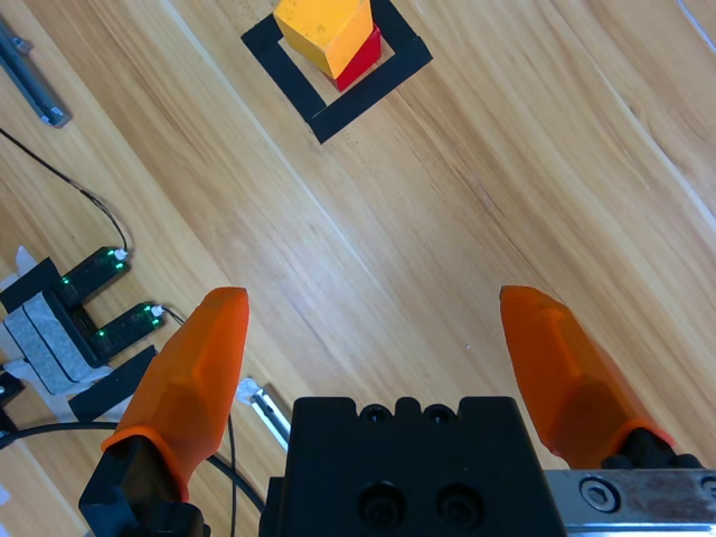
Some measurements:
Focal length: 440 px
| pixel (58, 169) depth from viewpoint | 13.5in. |
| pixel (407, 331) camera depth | 13.0in. |
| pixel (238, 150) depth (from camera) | 13.1in. |
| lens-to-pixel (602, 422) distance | 3.9in. |
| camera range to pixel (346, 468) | 2.8in. |
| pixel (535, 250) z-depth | 12.6in. |
